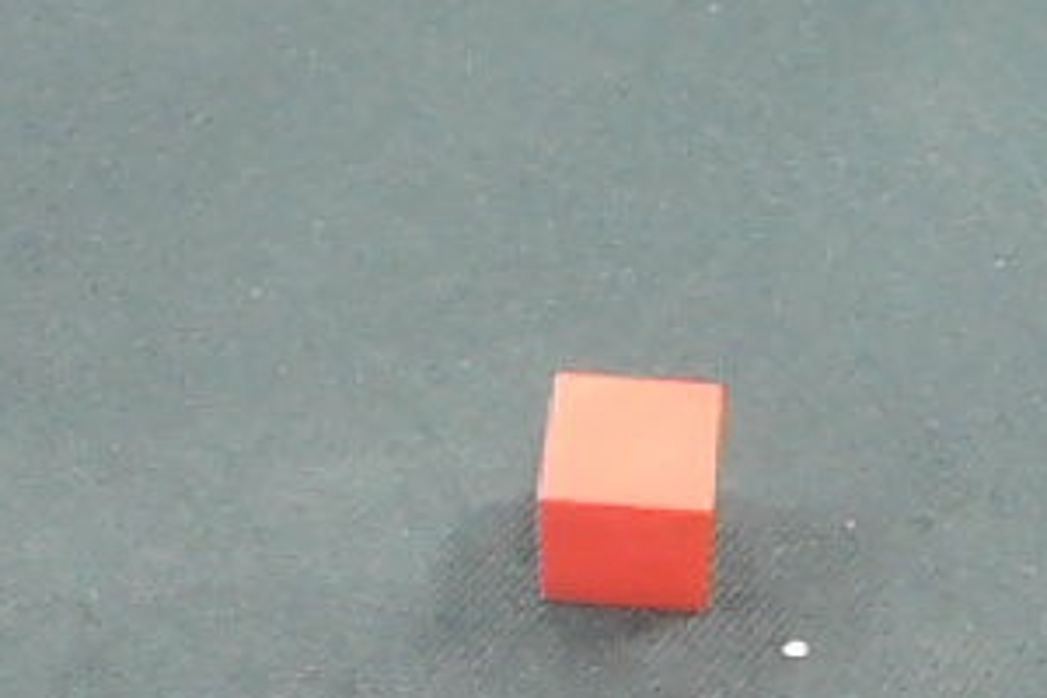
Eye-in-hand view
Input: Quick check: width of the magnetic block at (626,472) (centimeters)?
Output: 3.4 centimeters, roughly.
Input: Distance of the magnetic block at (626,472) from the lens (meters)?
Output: The camera is 0.330 meters from the magnetic block at (626,472).
